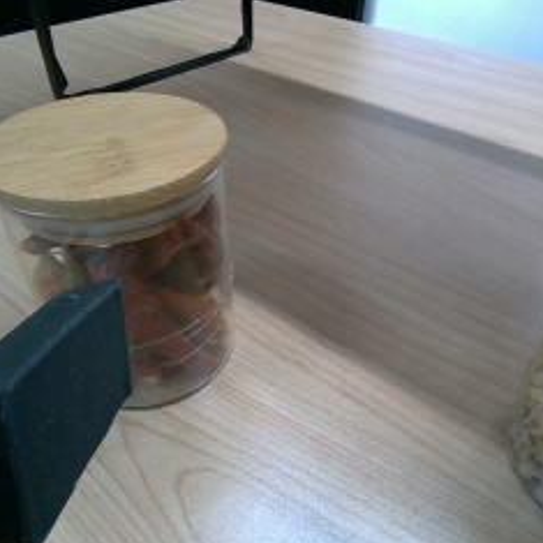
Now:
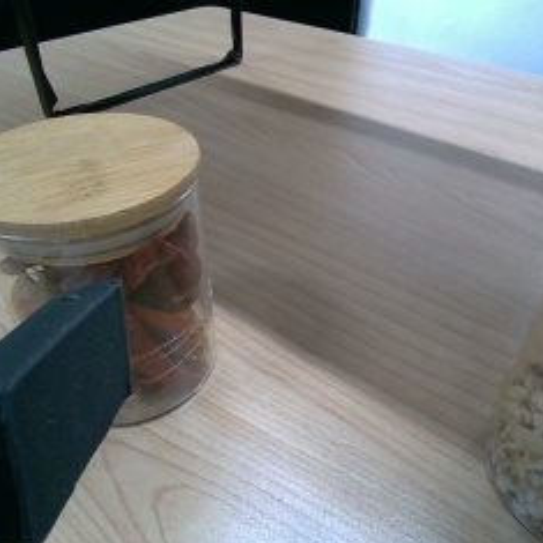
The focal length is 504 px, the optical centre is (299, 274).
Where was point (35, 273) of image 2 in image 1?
[59, 253]
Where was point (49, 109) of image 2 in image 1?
[60, 93]
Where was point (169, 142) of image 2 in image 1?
[196, 121]
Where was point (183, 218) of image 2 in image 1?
[208, 199]
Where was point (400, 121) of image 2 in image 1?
[413, 109]
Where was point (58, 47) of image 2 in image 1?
[67, 31]
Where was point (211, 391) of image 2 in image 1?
[230, 375]
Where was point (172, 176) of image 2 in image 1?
[200, 156]
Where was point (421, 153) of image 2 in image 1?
[435, 142]
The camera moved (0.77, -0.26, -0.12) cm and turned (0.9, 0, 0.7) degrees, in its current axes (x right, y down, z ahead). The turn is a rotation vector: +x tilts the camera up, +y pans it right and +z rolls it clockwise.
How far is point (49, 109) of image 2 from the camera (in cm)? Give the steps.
Match in image 1: (60, 93)
Lens distortion: small
Without the rotation = (60, 93) rotated by (-0.9, 0, -0.7) degrees = (59, 105)
Shift in x = 59 − 49 = 10 px
Pixels from centre = 59 − 299 = -240 px
Depth = (focal length × move right − pixels from centre × move ahead) ÷ shift = (504 × 0.77 − (-240) × (-0.12)) ÷ 10 = (388.08 − 28.8) ÷ 10 = 359.28 ÷ 10 = 35.9 cm
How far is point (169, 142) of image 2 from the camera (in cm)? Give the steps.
Match in image 1: (196, 121)
Lens distortion: small
Without the rotation = (196, 121) rotated by (-0.9, 0, -0.7) degrees = (195, 131)
Shift in x = 195 − 169 = 26 px
Pixels from centre = 195 − 299 = -104 px
Depth = (focal length × move right − pixels from centre × move ahead) ÷ shift = (504 × 0.77 − (-104) × (-0.12)) ÷ 26 = (388.08 − 12.48) ÷ 26 = 375.6 ÷ 26 = 14.4 cm
